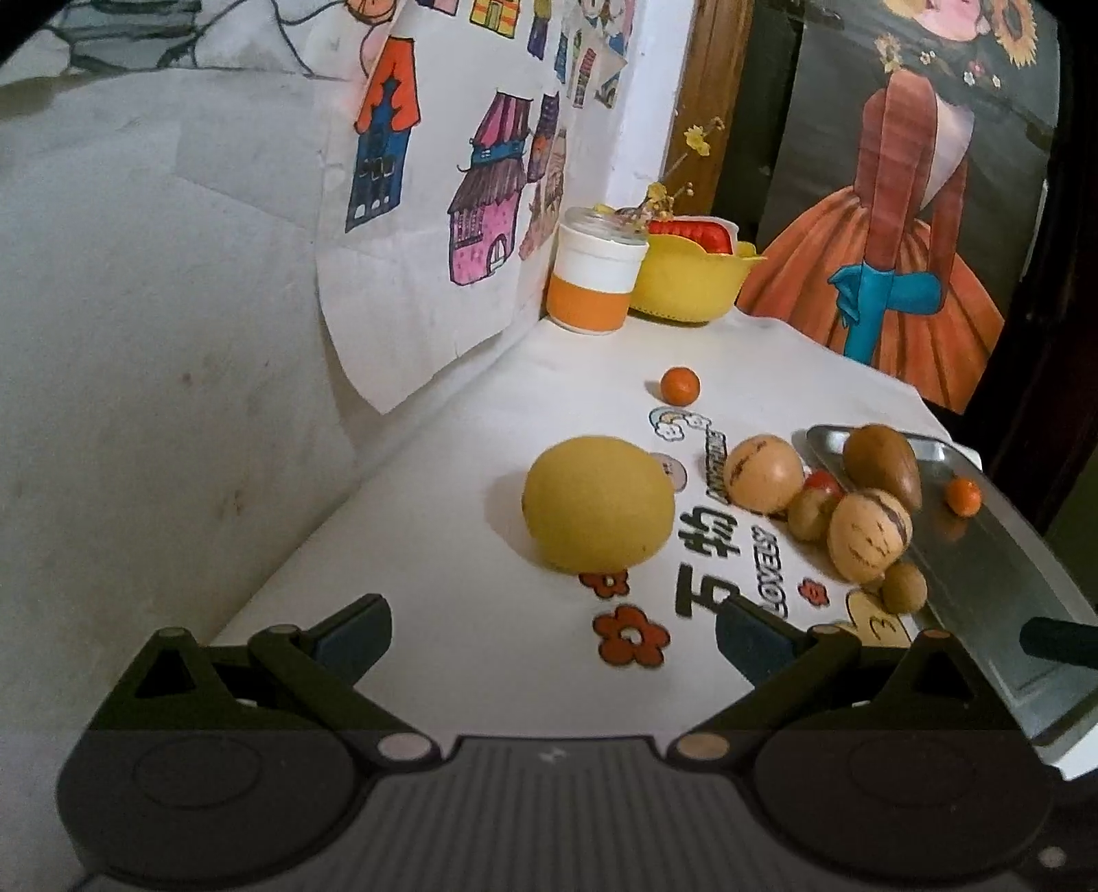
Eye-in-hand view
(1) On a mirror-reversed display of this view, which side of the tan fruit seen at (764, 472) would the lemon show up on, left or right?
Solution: Right.
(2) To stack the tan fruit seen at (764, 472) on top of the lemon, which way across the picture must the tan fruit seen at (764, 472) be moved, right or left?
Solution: Left.
